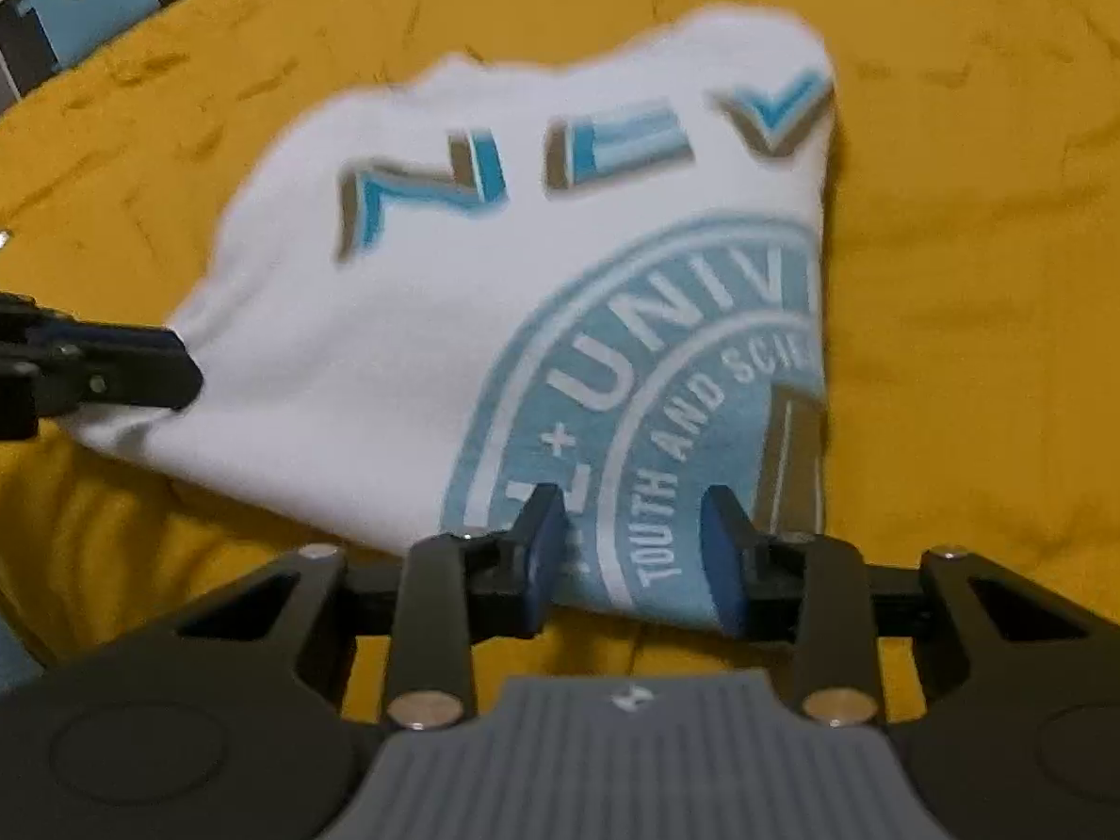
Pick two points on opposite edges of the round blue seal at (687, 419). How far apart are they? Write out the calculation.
True size ~ 8.8 cm
Opposite edges: (474, 415), (822, 423)
Apparent size = sqrt((822 - 474)**2 + (423 - 415)**2) = 348 px
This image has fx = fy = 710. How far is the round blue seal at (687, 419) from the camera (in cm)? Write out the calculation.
Depth = focal length * true size / apparent size = 710 * 8.8 / 348 = 18.0 cm
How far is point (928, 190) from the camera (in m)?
0.258
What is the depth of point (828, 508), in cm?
16.3
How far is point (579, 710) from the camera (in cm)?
5.8
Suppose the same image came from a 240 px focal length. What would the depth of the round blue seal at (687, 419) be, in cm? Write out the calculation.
Depth = focal length * true size / apparent size = 240 * 8.8 / 348 = 6.1 cm
